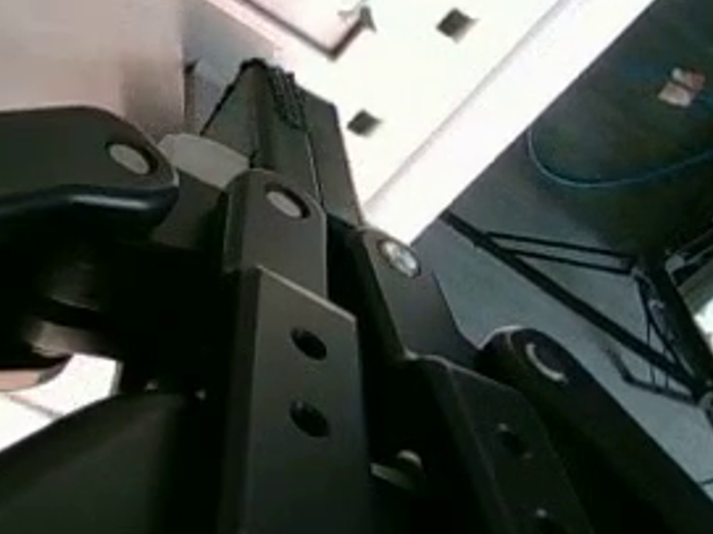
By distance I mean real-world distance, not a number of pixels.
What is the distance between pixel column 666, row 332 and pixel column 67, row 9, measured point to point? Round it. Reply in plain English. ~114 cm
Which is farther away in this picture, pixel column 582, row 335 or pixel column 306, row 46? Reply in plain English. It's pixel column 582, row 335.
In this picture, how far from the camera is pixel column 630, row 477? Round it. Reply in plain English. The camera is 11 cm from pixel column 630, row 477.
